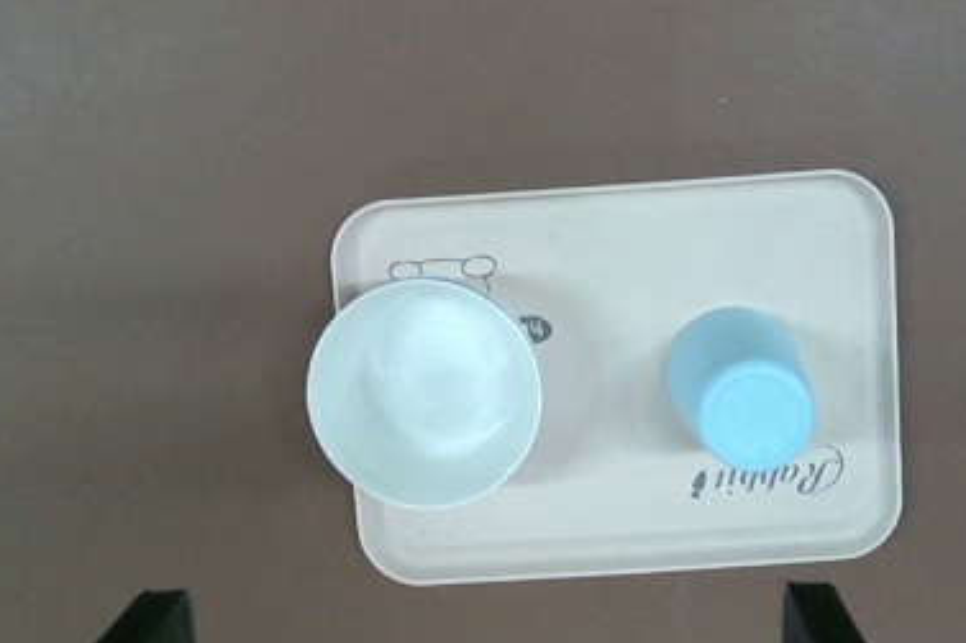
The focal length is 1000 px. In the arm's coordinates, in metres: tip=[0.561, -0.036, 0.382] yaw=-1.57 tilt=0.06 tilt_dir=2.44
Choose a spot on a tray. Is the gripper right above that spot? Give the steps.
Tray: pixel (603, 270)
Where the gripper would land: (563, 250)
Error right in the picture ≈ 0.021 m
Error up in the picture ≈ -0.011 m
Picture right, in the arm's axes = (cos(yaw), sin(yaw)) = (cos(-1.57), sin(-1.57)) = (0.001, -1.000)
Picture up, in the arm's axes = (-sin(yaw), cos(yaw)) = (1.000, 0.001)
Move = error right · picture right + error up · picture up = 0.021 · (0.001, -1.000) + (-0.011) · (1.000, 0.001) = (-0.011, -0.021) m
New position = tip + move = (0.561, -0.036) + (-0.011, -0.021) = (0.550, -0.057) m
Distance to move = √((-0.011)² + (-0.021)²) = 0.024 m
Lined up (within 0.02 m)? 0.024 ≥ 0.02, so no
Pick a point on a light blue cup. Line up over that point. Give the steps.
Light blue cup: pixel (734, 372)
Where the gripper would land: (563, 250)
Error right in the picture ≈ 0.081 m
Error up in the picture ≈ -0.046 m
Picture right, in the arm's axes = (cos(yaw), sin(yaw)) = (cos(-1.57), sin(-1.57)) = (0.001, -1.000)
Picture up, in the arm's axes = (-sin(yaw), cos(yaw)) = (1.000, 0.001)
Move = error right · picture right + error up · picture up = 0.081 · (0.001, -1.000) + (-0.046) · (1.000, 0.001) = (-0.046, -0.081) m
New position = tip + move = (0.561, -0.036) + (-0.046, -0.081) = (0.515, -0.117) m
Distance to move = √((-0.046)² + (-0.081)²) = 0.093 m
Already lined up (within 0.02 m)? 0.093 ≥ 0.02, so no
